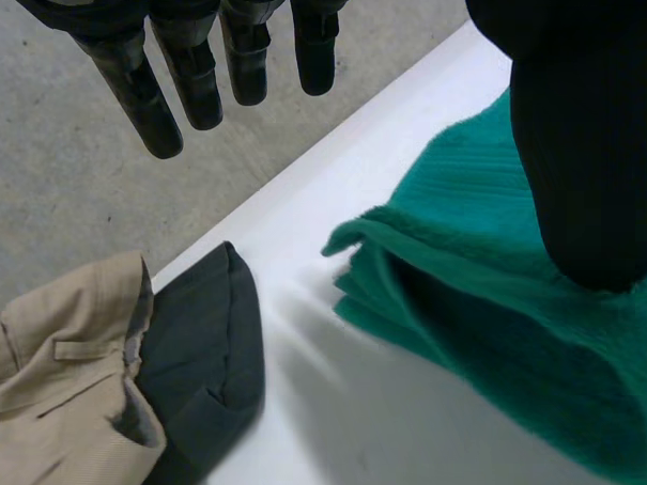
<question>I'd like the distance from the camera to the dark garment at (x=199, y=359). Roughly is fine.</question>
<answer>about 27 centimeters</answer>
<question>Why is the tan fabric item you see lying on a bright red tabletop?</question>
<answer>The tabletop under the tan fabric item is white, not red.</answer>
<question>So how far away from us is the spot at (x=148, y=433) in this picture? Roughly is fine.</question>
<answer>about 21 centimeters</answer>
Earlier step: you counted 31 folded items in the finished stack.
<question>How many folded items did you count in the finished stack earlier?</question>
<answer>31 folded items</answer>
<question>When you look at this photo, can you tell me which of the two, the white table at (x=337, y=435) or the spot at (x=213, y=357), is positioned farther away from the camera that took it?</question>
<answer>the spot at (x=213, y=357)</answer>
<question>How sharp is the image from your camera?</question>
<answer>Slightly soft and grainy</answer>
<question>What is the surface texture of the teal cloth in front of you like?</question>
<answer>It looks soft and fuzzy, with a plush pile.</answer>
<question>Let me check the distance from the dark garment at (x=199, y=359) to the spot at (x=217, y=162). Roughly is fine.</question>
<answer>about 41 centimeters</answer>
